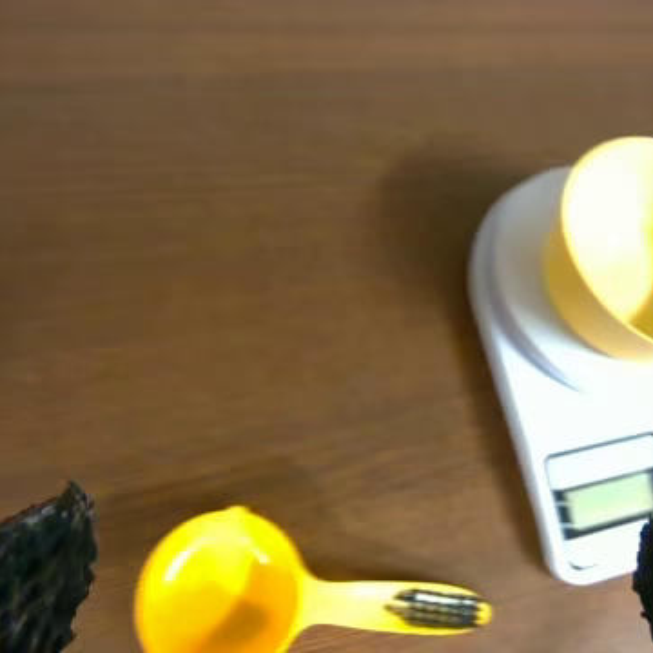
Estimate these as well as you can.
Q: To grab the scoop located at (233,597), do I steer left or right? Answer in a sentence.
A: The scoop located at (233,597) is positioned to the gripper's left.
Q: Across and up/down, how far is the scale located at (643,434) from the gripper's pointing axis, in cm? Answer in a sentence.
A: To line the gripper up with the scale located at (643,434) in its own frame, it should move 13.9 cm to the right and 11.3 cm down.
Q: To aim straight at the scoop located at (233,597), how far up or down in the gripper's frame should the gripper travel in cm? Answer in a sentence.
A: In the end effector frame, the vertical misalignment between the approach axis and the scoop located at (233,597) is 13.4 cm down.
